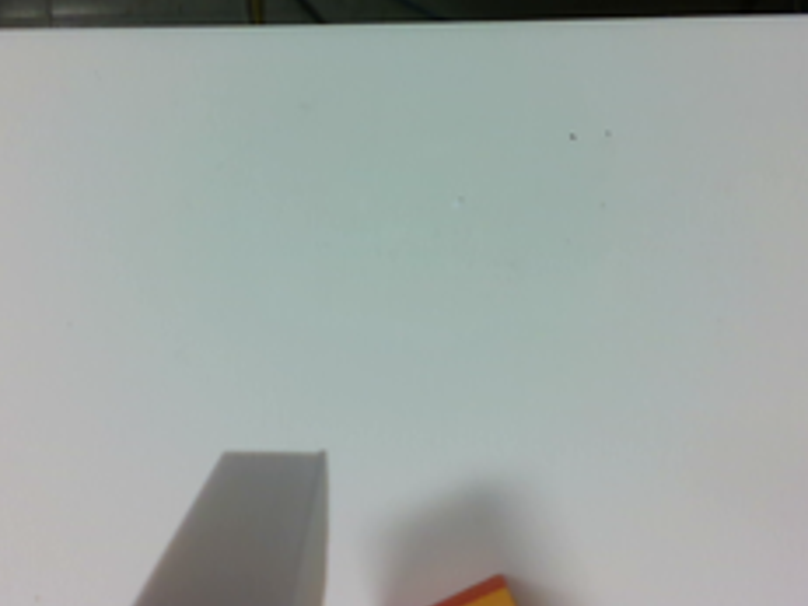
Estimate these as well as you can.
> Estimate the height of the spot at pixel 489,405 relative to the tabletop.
0.0 cm
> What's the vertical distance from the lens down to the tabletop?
31.3 cm
